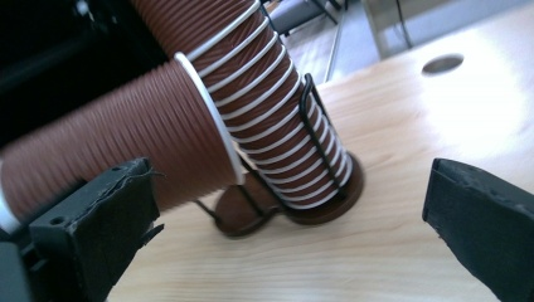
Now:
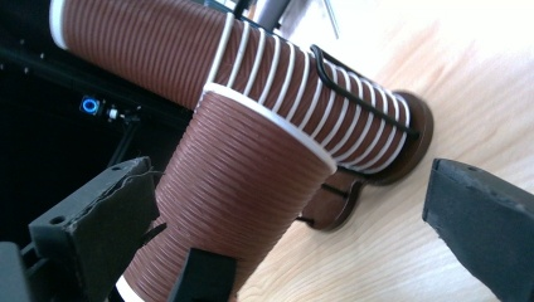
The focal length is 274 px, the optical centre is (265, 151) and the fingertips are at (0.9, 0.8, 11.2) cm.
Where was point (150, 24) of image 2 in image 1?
out of view
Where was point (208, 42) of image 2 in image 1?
[224, 12]
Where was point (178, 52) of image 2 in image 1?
[192, 2]
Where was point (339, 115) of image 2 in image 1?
[294, 146]
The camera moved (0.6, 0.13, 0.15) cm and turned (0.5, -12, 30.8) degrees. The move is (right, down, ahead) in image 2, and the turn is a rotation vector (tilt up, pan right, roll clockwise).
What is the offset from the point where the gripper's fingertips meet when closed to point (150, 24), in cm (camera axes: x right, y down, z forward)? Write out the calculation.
Match in image 1: out of view, so can't triangulate
Depth ≈ 18.9 cm
Right of the camera = (x - centre x) * depth / focal length = (150 - 265) * 18.9 / 274 = -7.9 cm
Down from the camera = (y - centre y) * depth / focal length = (24 - 151) * 18.9 / 274 = -8.8 cm
From the fingertips = (right, down, depth) - fingertips = (-7.9, -8.8, 18.9) - (0.9, 0.8, 11.2) = (-8.8, -9.6, 7.7) cm
Between the fingers? no
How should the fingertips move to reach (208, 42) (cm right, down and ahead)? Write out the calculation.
Match in image 1: (224, 12)
Lens distortion: small
Corrected for the turn = (224, 12) rotated by (-0.5, 12, -30.8) degrees = (217, 44)
Parallax in x = 217 - 208 = 9 px, too small to triangulate
Depth ≈ 19.5 cm
Right of the camera = (x - centre x) * depth / focal length = (208 - 265) * 19.5 / 274 = -4.1 cm
Down from the camera = (y - centre y) * depth / focal length = (42 - 151) * 19.5 / 274 = -7.8 cm
From the fingertips = (right, down, depth) - fingertips = (-4.1, -7.8, 19.5) - (0.9, 0.8, 11.2) = (-5.0, -8.6, 8.3) cm
Between the fingers? no
